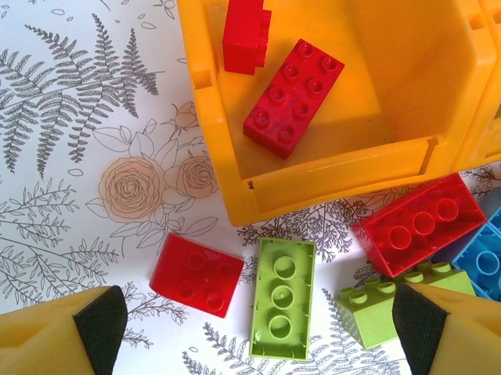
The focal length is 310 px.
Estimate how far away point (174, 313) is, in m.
0.176
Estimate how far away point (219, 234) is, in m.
0.183
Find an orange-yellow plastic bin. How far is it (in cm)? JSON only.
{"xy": [392, 125], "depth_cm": 18.8}
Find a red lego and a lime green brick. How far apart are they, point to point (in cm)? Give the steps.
Red lego: at (193, 275), depth ~ 16.0 cm
Lime green brick: at (286, 266), depth ~ 17.3 cm
Difference in the image plane ~ 5.0 cm
Depth difference = 17.3 - 16.0 = 1.3 cm
Total distance = sqrt(difference in the image plane**2 + depth difference**2) = sqrt(5.0**2 + 1.3**2) = 5.2 cm
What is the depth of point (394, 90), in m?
0.179
